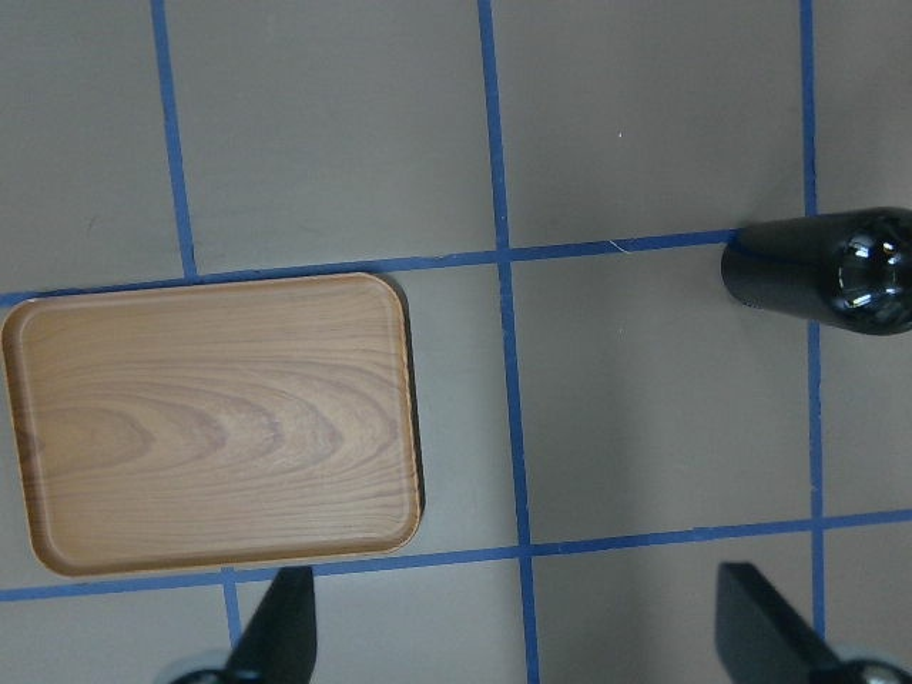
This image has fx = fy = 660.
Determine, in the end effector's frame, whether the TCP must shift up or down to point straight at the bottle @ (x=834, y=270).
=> up
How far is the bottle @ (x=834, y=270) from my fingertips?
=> 30.5 cm
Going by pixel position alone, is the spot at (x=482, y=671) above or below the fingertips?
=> below
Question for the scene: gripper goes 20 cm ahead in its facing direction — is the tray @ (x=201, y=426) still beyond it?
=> yes
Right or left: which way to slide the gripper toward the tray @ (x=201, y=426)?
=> left
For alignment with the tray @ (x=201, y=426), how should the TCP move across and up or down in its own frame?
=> left: 22.0 cm and down: 4.9 cm
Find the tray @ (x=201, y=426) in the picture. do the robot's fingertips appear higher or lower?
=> lower
